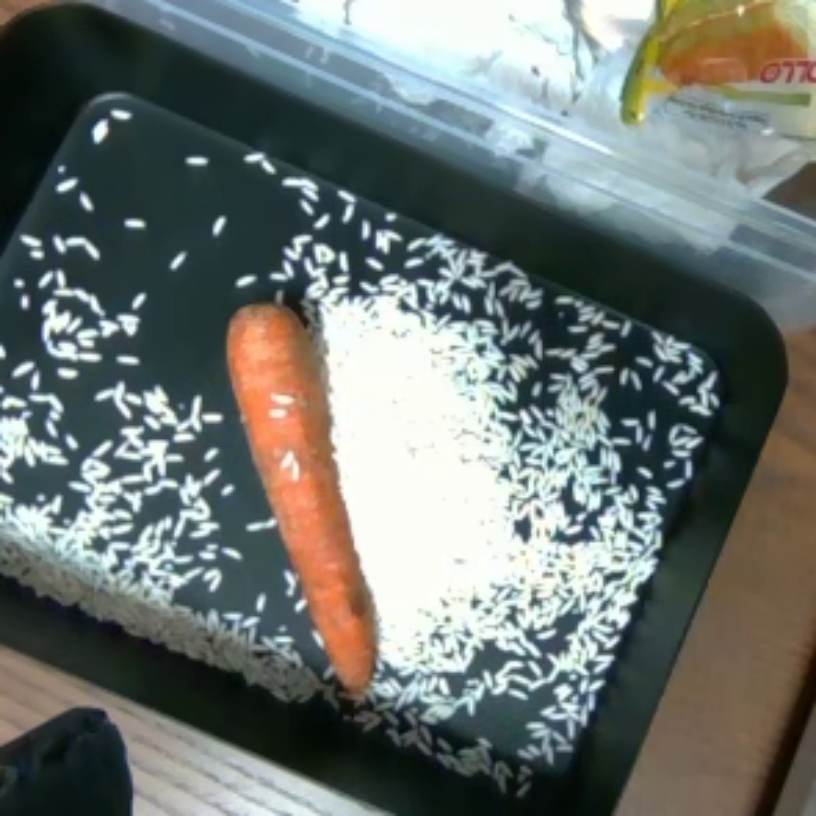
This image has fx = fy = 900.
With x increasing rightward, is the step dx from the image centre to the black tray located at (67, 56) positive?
no
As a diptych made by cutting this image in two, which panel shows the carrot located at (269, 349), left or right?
left
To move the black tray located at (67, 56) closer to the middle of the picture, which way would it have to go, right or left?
right
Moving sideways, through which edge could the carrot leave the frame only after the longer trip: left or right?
right
